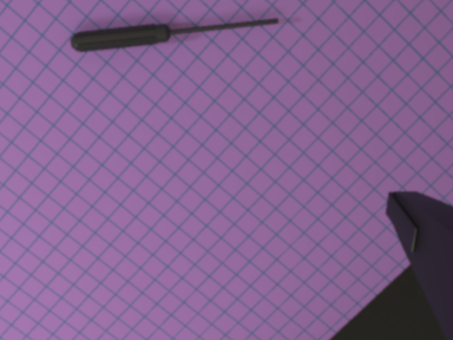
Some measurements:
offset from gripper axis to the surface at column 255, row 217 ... right by 51mm; down by 139mm
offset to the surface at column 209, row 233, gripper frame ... right by 16mm; down by 152mm; forward by 242mm
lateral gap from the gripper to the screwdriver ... left by 30mm
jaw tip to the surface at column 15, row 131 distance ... 288mm
